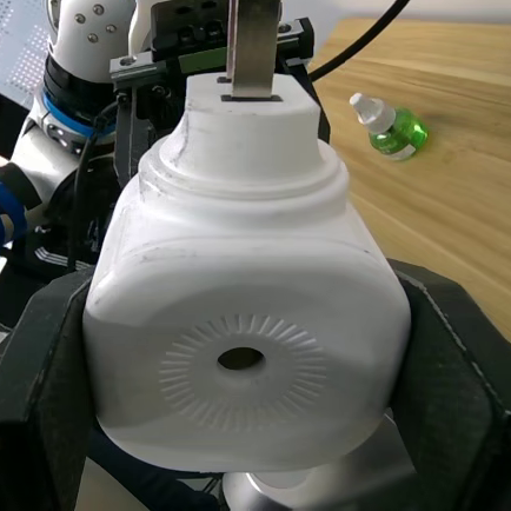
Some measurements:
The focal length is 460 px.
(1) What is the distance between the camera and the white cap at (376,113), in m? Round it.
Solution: approx. 0.40 m
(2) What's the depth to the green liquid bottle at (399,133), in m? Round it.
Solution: approx. 0.41 m
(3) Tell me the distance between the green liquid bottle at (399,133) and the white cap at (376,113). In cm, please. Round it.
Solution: approx. 3 cm
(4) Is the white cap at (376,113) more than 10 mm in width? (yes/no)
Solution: yes
